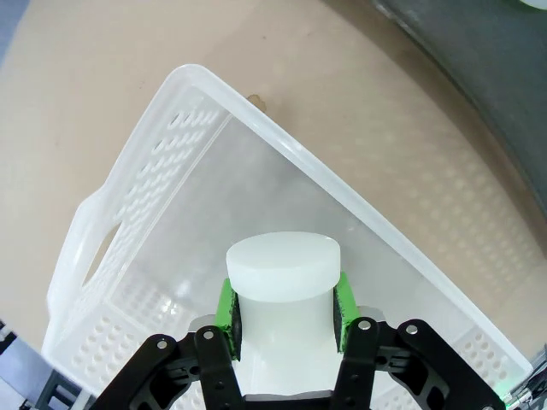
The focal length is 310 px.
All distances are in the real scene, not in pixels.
how far apart pixel (173,309) and pixel (62,31)
About 21.2cm
how far apart pixel (485,154) and pixel (63,172)
About 28.3cm
how far apart pixel (504,322) and pixel (121,189)
About 32.1cm
How far off is pixel (485,154) from whoever took this picture?
About 16.6cm
Verify: pixel (504,322) has smaller depth from the camera than pixel (62,31). (Y/N)
N
What is the depth value of pixel (121,189)?
About 10.8cm
Checking: how far is pixel (63,172) from my camera right now?
About 17.9cm
